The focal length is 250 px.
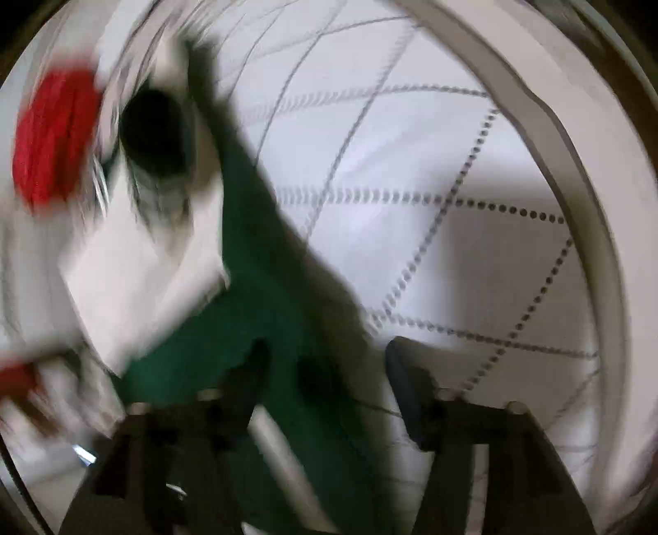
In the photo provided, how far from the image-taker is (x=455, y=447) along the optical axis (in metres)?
0.050

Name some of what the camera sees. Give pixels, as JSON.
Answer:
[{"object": "white sleeve", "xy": [136, 263]}, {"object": "quilted bedspread", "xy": [473, 185]}]

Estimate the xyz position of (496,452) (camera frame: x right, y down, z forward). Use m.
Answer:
(0.049, 0.050, 0.048)

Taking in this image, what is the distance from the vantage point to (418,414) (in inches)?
2.72

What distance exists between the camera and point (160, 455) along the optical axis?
48 millimetres

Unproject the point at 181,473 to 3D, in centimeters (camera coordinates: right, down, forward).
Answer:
(-3.7, 4.9, 4.1)

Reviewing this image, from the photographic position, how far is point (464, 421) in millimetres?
59

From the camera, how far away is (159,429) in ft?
0.177

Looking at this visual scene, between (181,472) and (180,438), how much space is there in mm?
14

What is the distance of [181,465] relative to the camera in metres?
0.044

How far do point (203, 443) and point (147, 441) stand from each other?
0.063ft

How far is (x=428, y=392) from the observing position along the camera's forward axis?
0.076 m

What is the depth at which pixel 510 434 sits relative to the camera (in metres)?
0.050
